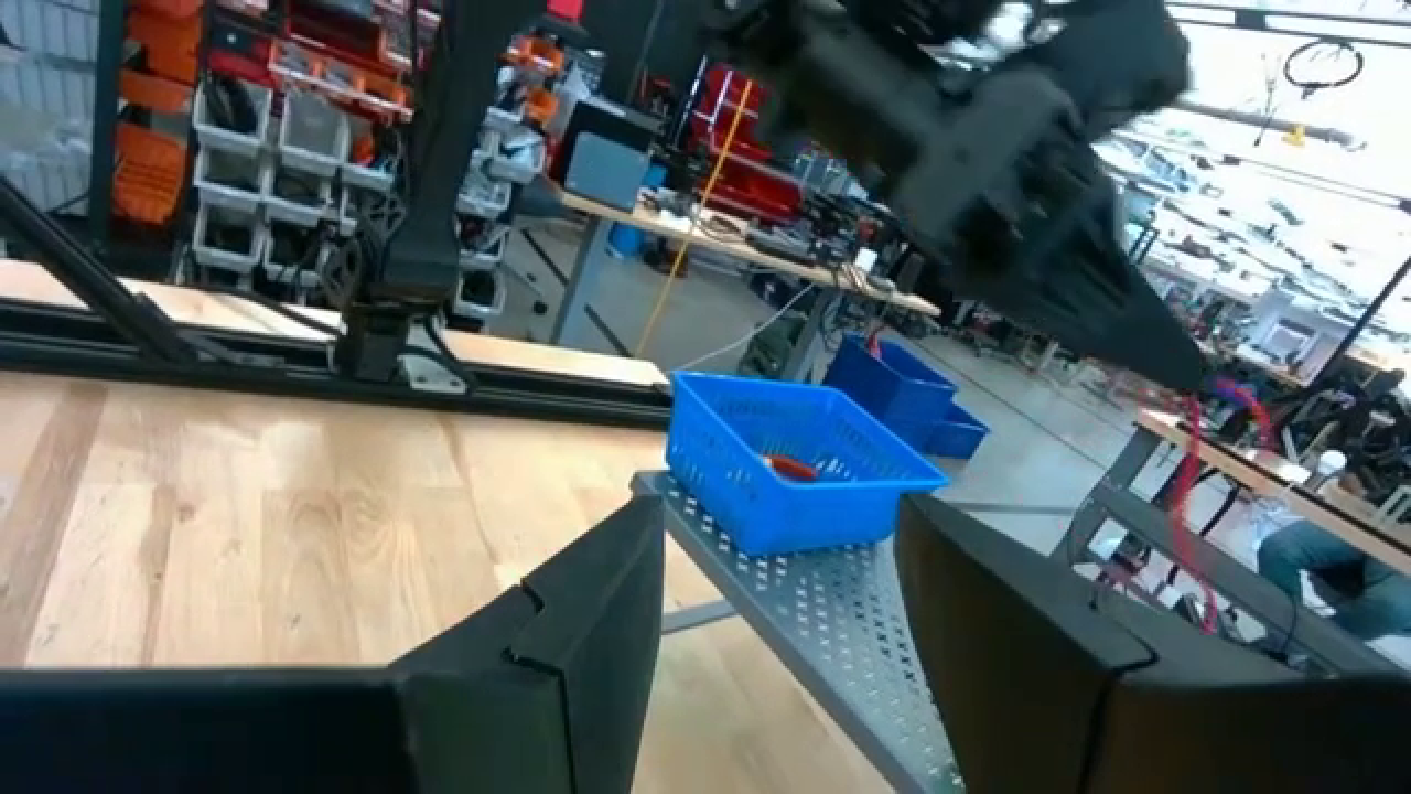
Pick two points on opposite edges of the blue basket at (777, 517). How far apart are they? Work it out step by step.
Real size ≈ 17.0 cm
Edges: (668, 459), (947, 482)
Size in pixels = sqrt((947 - 668)^2 + (482 - 459)^2) = 280 px
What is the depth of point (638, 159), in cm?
219.6
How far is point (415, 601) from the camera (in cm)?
44.9
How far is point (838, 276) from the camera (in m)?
2.809
